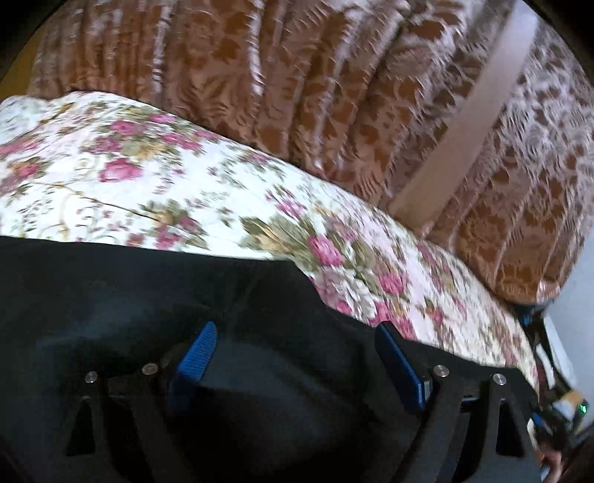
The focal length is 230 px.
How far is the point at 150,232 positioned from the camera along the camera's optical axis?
15.8 centimetres

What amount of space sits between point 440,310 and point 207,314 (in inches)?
13.80

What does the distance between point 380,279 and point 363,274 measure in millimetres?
30

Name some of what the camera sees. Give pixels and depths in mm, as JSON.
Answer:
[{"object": "black pants", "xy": [111, 297], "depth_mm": 95}, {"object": "floral bedsheet", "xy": [149, 178], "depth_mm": 199}]

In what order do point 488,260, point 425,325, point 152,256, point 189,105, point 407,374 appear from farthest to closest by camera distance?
point 488,260 > point 189,105 > point 425,325 > point 152,256 > point 407,374

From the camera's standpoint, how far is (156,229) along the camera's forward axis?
0.163 meters

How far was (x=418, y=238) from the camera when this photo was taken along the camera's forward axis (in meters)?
0.468

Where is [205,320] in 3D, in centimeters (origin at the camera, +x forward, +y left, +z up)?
(11.3, 4.8, -3.3)

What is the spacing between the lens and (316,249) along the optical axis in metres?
0.244

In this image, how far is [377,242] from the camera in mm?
346

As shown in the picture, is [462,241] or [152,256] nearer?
[152,256]

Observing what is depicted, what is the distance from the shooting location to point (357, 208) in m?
0.385

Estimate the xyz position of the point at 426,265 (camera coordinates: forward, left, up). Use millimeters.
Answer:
(395, -257, -13)

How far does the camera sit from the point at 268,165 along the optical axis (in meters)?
0.344

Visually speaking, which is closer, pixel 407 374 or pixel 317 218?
pixel 407 374

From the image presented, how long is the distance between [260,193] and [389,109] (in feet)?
0.950

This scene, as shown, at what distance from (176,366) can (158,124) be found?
0.403 metres

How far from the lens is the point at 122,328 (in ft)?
0.291
